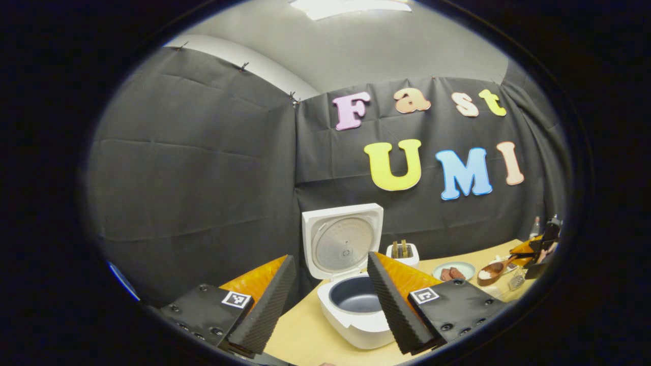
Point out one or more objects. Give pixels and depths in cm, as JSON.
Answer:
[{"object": "rice cooker", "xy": [351, 277], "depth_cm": 46.0}]

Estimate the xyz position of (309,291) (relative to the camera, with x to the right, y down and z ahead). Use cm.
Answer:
(-12.6, 98.2, 104.7)

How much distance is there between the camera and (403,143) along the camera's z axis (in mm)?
871

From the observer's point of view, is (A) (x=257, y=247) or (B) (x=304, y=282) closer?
(A) (x=257, y=247)

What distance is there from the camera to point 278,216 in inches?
39.95

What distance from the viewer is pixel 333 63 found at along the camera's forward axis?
207.2cm

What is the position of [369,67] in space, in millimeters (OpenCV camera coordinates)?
(759, -2301, 2022)

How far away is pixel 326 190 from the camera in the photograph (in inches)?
42.79

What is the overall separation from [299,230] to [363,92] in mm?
1310

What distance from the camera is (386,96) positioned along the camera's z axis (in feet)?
3.148

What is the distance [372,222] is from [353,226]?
6.7 centimetres

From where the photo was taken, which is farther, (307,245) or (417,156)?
(417,156)

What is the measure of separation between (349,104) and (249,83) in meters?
0.796

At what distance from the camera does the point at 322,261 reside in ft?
1.441

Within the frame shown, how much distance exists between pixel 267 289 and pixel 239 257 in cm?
81.3

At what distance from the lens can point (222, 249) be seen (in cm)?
61.2

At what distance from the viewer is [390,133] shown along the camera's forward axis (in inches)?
36.43

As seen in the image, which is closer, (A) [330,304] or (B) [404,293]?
(B) [404,293]
